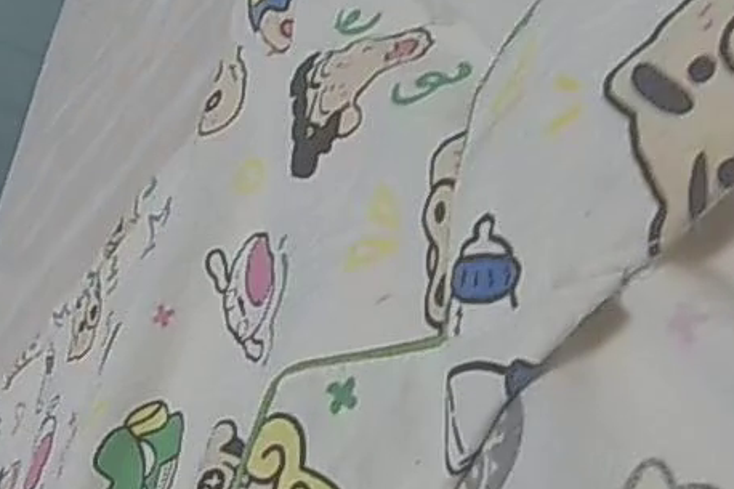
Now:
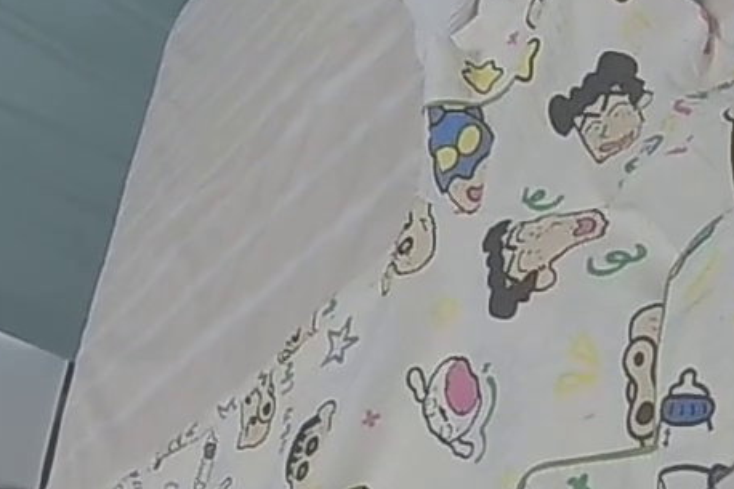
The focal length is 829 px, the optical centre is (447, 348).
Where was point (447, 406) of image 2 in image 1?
[245, 295]
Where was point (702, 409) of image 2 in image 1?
[504, 276]
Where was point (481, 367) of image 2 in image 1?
[278, 243]
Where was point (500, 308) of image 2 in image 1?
[302, 165]
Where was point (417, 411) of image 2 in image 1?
[216, 303]
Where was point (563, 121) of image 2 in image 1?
out of view
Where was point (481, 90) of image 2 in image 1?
out of view
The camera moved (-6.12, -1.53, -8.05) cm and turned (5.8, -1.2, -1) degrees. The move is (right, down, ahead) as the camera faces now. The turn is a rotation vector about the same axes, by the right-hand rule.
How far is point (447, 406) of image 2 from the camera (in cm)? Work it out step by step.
In image 1: (245, 295)
Lens distortion: small
Without the rotation = (245, 295) rotated by (-5.8, 1.2, 1) degrees = (264, 376)
Disparity in x = 264 − 447 = -183 px
Pixels from centre = 264 − 447 = -183 px
Depth = (focal length × move right − pixels from centre × move ahead) ÷ disparity = (829 × (-6.12) − (-183) × (-8.05)) ÷ (-183) = (-5073.48 − 1473.15) ÷ (-183) = -6546.63 ÷ (-183) = 35.8 cm
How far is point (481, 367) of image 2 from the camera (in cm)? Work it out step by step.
In image 1: (278, 243)
Lens distortion: small
Without the rotation = (278, 243) rotated by (-5.8, 1.2, 1) degrees = (298, 325)
Disparity in x = 298 − 481 = -183 px
Pixels from centre = 298 − 447 = -149 px
Depth = (focal length × move right − pixels from centre × move ahead) ÷ disparity = (829 × (-6.12) − (-149) × (-8.05)) ÷ (-183) = (-5073.48 − 1199.45) ÷ (-183) = -6272.93 ÷ (-183) = 34.3 cm
